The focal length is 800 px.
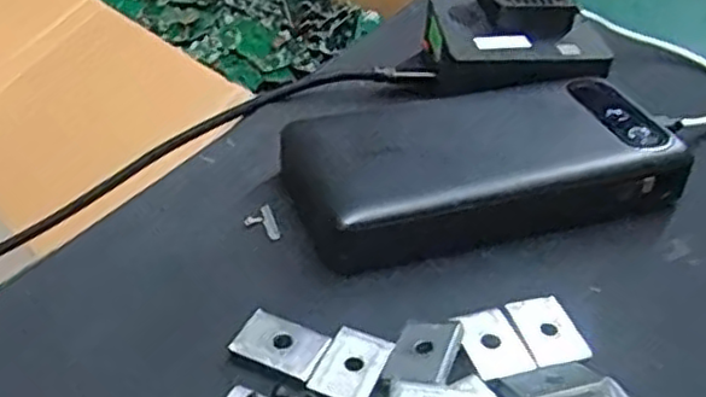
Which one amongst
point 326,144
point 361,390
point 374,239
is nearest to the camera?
point 361,390

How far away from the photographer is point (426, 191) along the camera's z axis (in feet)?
0.950

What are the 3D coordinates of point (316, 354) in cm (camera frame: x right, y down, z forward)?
(-1.1, 4.9, 25.4)

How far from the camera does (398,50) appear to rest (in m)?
0.426

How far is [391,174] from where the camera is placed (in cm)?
29.9

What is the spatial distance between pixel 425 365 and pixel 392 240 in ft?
0.177

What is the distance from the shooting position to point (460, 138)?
1.067 ft

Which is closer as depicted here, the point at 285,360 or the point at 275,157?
the point at 285,360

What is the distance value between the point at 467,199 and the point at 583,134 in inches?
2.77

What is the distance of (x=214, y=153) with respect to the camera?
1.136 ft

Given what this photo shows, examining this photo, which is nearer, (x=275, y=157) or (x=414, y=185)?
(x=414, y=185)

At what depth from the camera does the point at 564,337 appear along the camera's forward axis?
265 millimetres

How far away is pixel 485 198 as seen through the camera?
29.6cm

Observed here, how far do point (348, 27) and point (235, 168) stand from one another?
649mm

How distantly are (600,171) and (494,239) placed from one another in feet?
0.163

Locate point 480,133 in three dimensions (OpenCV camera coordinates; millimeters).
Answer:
(52, -27, 329)

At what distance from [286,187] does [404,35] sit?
142mm

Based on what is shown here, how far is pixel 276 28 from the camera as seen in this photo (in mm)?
949

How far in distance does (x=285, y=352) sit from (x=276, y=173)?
0.097 m

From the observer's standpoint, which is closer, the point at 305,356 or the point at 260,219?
the point at 305,356

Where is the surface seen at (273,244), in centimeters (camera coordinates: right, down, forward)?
(-3.0, 1.7, 30.4)

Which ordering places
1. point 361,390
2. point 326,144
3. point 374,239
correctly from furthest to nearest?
point 326,144 → point 374,239 → point 361,390

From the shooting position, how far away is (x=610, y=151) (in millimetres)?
318
